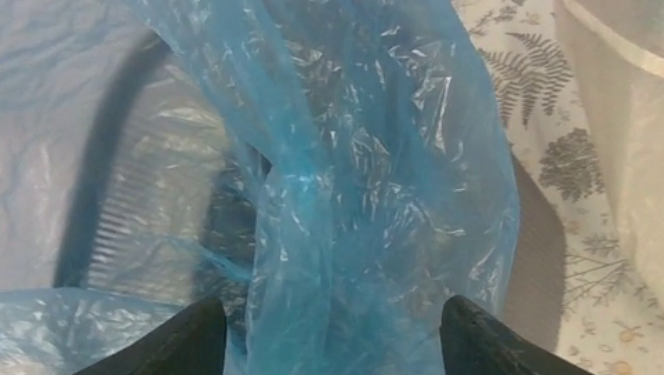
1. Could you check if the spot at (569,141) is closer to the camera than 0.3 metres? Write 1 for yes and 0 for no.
0
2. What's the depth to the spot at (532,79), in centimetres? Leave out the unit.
54.7
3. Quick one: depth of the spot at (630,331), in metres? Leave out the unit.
0.438
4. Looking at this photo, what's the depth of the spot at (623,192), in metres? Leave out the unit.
0.384
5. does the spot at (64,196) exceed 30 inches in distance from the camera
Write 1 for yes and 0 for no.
0
